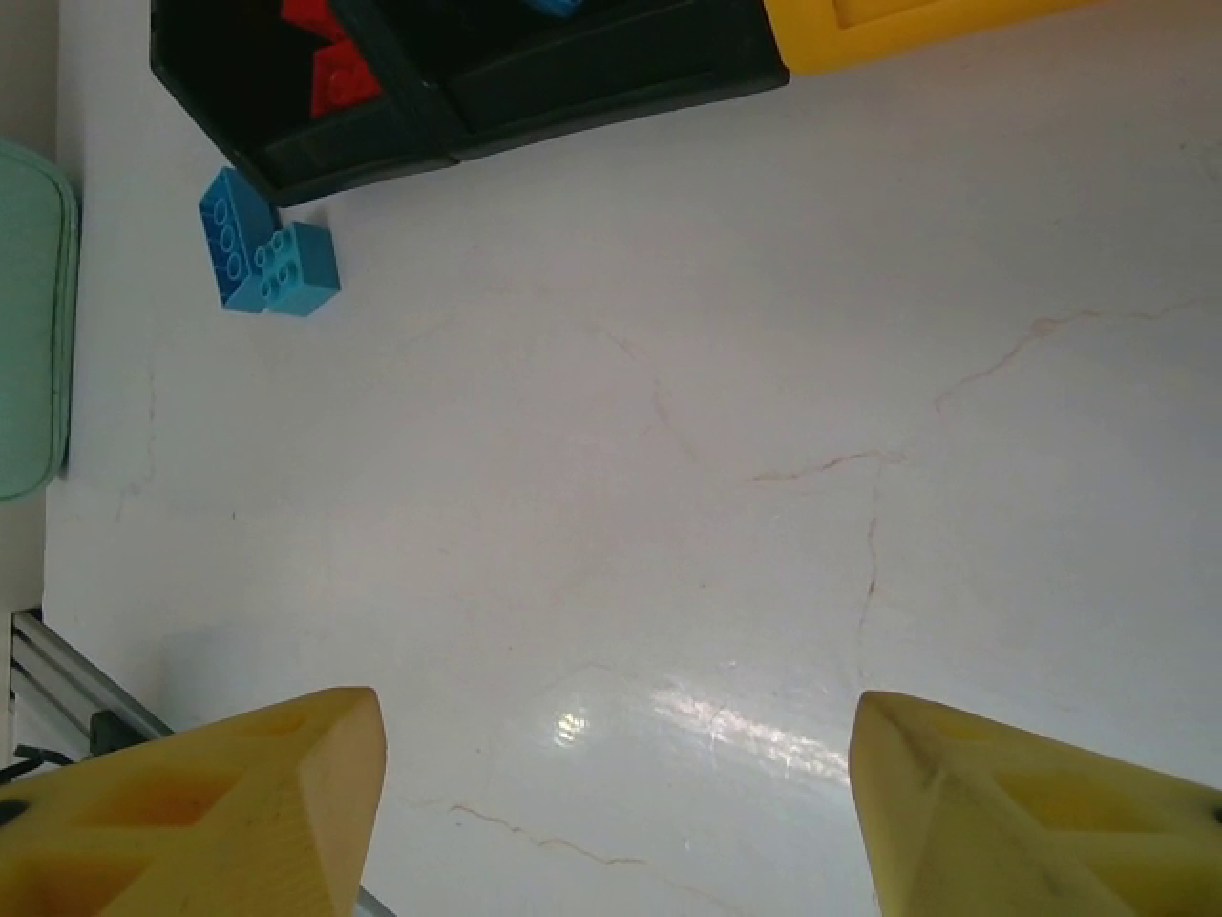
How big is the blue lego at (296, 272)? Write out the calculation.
Real size ≈ 4.2 cm
Opposite edges: (289, 226), (304, 317)
Apparent size = √((304 − 289)² + (317 − 226)²) = 92 px
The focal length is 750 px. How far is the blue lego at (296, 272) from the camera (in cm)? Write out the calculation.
Distance = focal length × real size ÷ apparent size = 750 × 4.2 ÷ 92 = 34.2 cm
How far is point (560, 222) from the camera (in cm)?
26.4
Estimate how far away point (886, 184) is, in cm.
19.4
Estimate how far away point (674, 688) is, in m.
0.236
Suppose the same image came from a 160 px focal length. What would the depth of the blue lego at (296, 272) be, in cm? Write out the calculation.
Distance = focal length × real size ÷ apparent size = 160 × 4.2 ÷ 92 = 7.3 cm
